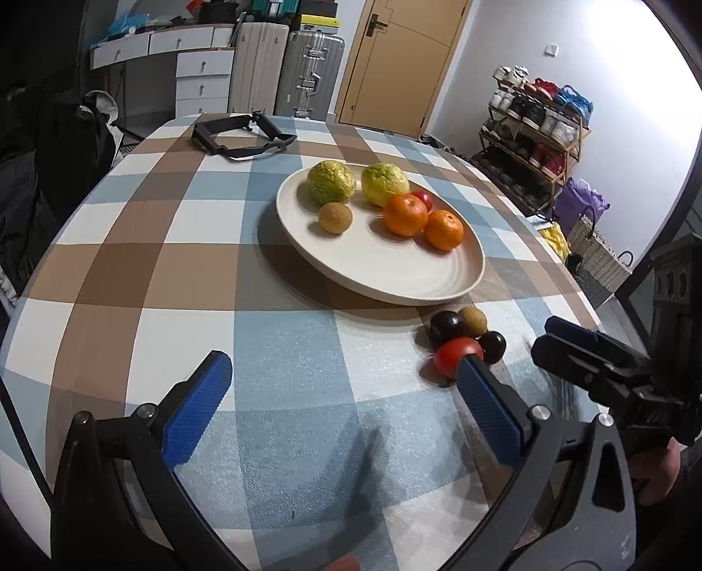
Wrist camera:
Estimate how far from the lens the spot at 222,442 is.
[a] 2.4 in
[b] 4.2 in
[b]

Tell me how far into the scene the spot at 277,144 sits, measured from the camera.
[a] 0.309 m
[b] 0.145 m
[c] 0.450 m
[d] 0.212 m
[a]

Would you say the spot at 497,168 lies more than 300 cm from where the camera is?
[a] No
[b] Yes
[a]

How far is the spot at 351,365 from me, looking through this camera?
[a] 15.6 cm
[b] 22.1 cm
[a]

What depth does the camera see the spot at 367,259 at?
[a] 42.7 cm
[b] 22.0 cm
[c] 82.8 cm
[b]

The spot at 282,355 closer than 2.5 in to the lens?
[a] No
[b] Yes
[a]

